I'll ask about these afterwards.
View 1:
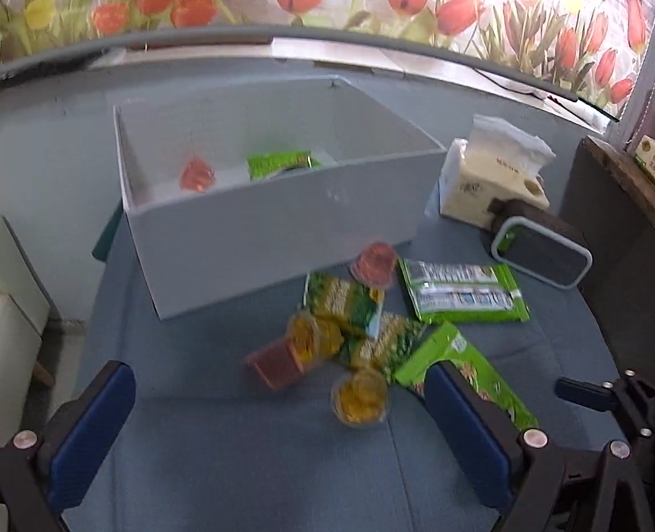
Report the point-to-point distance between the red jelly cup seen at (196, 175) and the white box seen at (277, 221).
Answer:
~17.4 centimeters
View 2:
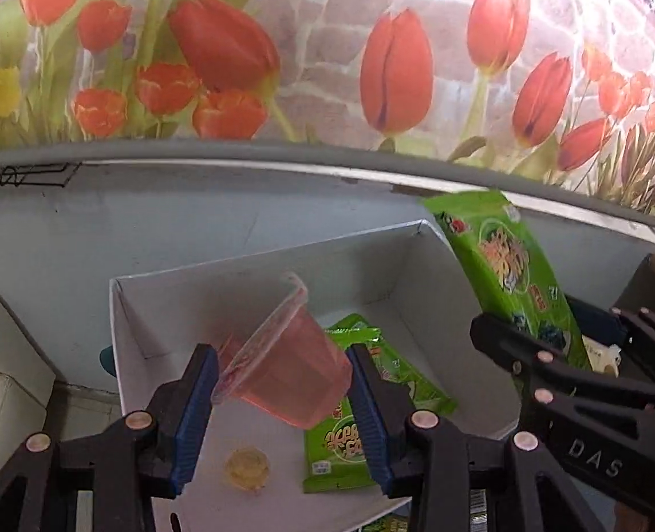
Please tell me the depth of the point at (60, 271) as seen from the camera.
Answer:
~39.8 centimeters
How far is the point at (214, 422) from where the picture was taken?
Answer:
~27.4 centimeters
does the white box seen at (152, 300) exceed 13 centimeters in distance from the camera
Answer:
yes
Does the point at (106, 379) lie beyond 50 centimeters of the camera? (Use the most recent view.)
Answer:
yes
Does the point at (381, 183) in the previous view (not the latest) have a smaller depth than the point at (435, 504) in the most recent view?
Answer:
no
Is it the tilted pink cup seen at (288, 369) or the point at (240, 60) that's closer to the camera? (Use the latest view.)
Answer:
the tilted pink cup seen at (288, 369)
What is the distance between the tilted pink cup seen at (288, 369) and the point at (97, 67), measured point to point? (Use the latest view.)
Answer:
~25.4 centimeters
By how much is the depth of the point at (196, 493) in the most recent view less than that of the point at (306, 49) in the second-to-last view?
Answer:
23.9 centimeters
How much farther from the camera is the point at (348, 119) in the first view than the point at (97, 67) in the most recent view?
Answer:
24.5 centimeters
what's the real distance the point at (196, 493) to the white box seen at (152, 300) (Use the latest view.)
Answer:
~16.4 centimeters
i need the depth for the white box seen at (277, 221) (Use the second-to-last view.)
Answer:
~26.4 centimeters
